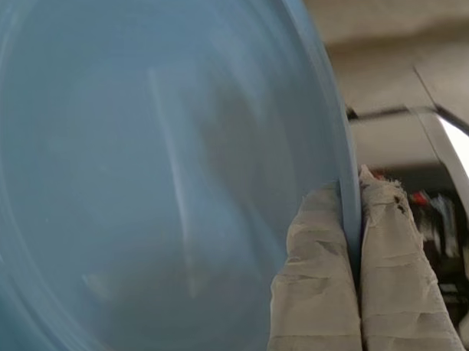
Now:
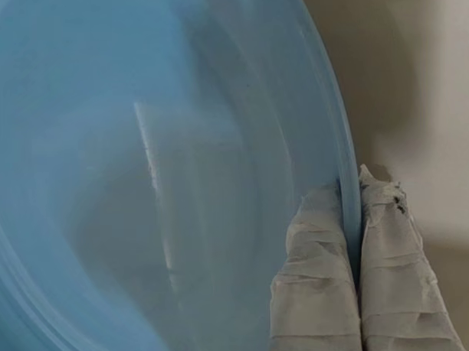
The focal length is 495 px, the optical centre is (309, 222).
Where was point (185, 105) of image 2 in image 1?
out of view
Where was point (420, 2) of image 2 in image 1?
out of view
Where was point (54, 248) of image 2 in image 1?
out of view
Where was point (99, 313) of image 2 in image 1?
out of view
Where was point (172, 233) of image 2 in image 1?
out of view
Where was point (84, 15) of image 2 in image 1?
out of view
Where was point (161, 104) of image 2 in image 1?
out of view
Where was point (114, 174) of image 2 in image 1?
out of view
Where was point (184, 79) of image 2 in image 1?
out of view
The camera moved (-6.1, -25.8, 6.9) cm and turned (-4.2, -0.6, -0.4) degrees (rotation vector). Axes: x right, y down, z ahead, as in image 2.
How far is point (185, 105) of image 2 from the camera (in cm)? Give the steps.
Match in image 1: out of view, so can't triangulate
Depth by eye ~ 17.0 cm
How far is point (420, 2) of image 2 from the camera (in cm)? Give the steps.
Match in image 1: out of view, so can't triangulate
Depth by eye ~ 14.0 cm
